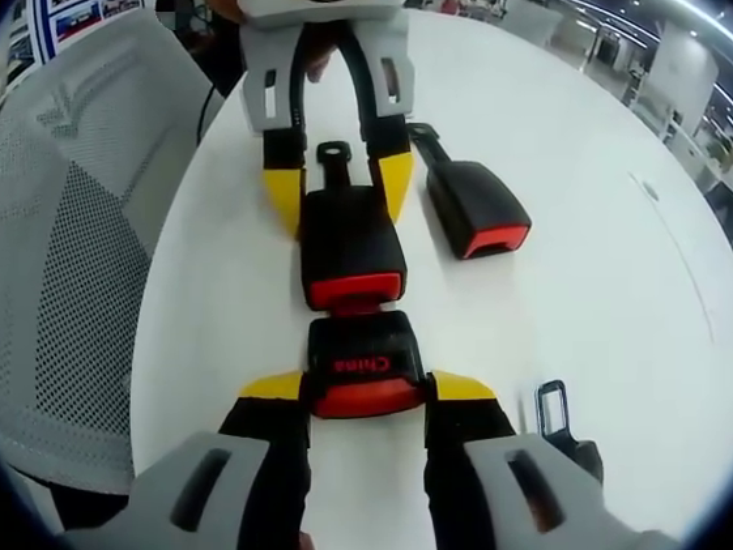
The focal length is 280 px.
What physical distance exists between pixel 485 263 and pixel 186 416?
0.211 meters

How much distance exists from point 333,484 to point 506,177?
0.273 m

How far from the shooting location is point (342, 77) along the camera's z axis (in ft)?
1.074

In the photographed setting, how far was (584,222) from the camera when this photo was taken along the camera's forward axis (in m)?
0.212

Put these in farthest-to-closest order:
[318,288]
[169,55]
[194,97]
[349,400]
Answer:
[194,97] > [169,55] > [318,288] > [349,400]

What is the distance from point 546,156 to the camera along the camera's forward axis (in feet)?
0.825

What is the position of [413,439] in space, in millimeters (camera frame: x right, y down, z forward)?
(24, 84, 122)

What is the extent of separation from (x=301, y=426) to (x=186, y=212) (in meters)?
0.197

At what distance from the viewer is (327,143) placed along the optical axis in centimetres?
22.2

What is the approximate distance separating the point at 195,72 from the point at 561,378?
0.507 metres

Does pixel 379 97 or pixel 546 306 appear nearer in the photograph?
pixel 379 97

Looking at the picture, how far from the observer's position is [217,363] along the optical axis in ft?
0.441

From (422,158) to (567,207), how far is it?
15.8cm

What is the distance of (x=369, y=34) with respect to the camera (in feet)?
0.354

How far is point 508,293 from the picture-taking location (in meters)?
0.168

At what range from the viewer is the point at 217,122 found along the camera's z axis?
10.39 inches

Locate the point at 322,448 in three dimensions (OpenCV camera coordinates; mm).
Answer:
(-21, 87, 118)

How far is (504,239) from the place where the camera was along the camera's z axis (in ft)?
0.529

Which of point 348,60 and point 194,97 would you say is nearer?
point 348,60

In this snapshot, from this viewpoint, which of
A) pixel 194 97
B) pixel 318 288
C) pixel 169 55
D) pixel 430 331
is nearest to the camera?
pixel 318 288

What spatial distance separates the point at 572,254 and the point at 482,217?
0.115m

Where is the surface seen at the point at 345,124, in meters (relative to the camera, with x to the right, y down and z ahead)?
(-0.021, -0.155, 0.257)

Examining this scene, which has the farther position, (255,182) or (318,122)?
(318,122)
